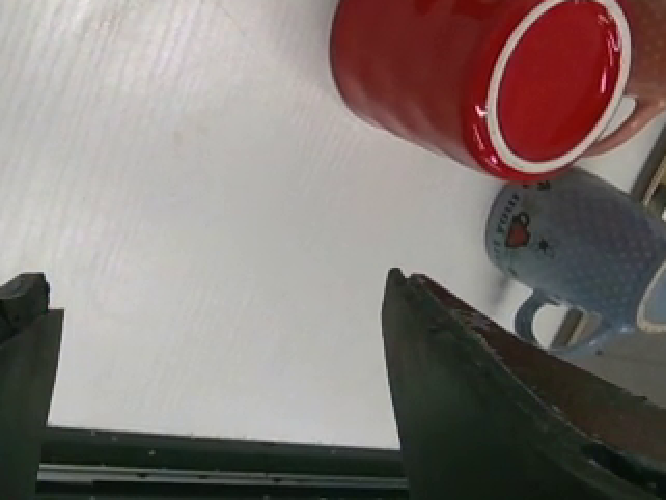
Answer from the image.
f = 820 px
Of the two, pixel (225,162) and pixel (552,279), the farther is pixel (552,279).
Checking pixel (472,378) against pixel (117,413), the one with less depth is pixel (472,378).
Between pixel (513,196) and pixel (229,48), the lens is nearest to pixel (229,48).
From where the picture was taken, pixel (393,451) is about 490 mm away.
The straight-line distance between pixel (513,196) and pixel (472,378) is 346 mm.
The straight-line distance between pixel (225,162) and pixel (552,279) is 181 mm.
